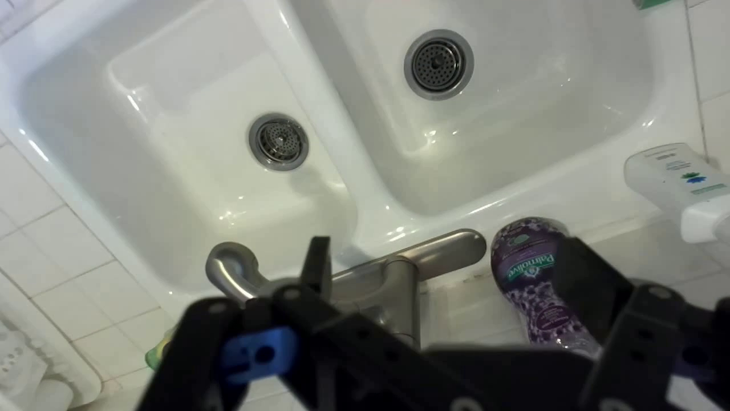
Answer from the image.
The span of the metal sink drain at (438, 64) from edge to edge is eleven centimetres.
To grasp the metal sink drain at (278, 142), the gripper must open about eleven centimetres.
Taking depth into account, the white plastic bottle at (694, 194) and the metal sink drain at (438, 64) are forty-one centimetres apart.
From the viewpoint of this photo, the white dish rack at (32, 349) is seventy-seven centimetres away.
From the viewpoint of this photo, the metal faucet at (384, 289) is fifty-seven centimetres away.
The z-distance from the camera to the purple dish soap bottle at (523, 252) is fifty-two centimetres.
